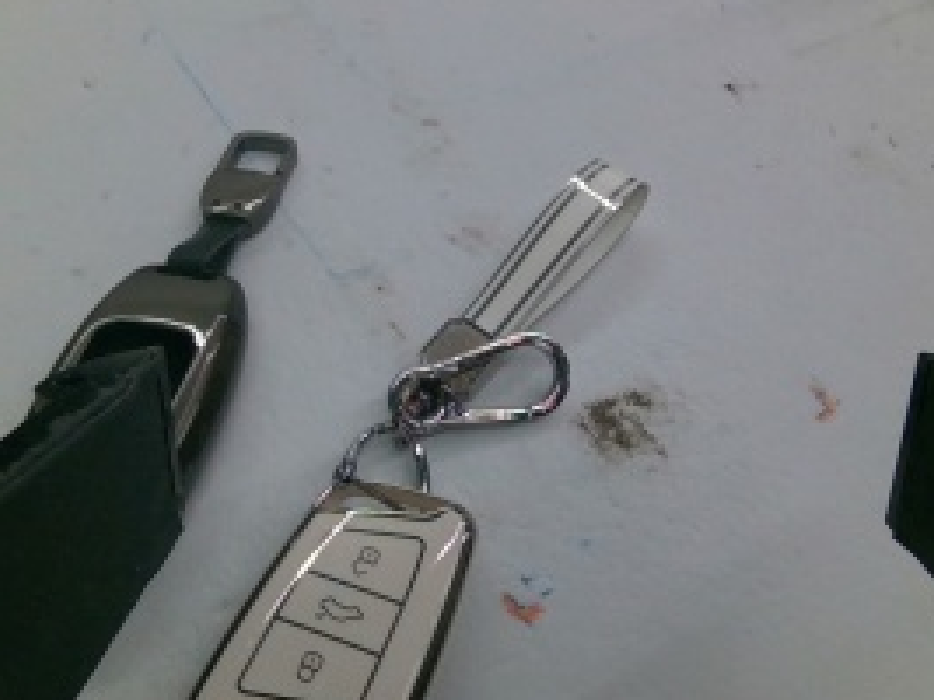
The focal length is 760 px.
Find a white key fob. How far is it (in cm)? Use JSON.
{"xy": [320, 638], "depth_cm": 13.4}
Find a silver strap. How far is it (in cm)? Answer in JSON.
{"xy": [557, 253], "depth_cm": 20.4}
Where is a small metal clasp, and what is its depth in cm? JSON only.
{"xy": [246, 176], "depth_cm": 22.6}
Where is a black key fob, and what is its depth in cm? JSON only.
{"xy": [152, 330], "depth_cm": 17.7}
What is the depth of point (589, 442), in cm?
18.7
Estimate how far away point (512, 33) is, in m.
0.295
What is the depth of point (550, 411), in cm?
19.1
